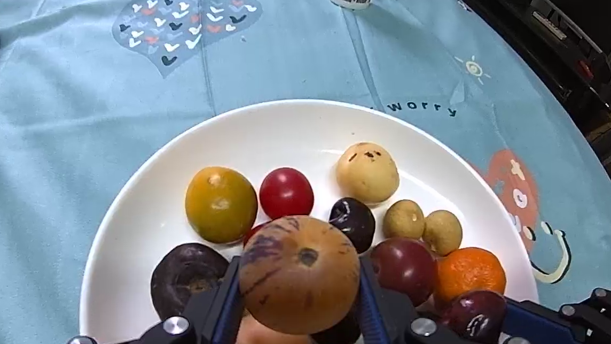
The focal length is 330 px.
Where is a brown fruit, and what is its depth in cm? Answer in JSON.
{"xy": [299, 274], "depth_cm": 9.6}
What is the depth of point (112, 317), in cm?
12.9
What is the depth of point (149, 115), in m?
0.230
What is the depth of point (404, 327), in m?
0.080
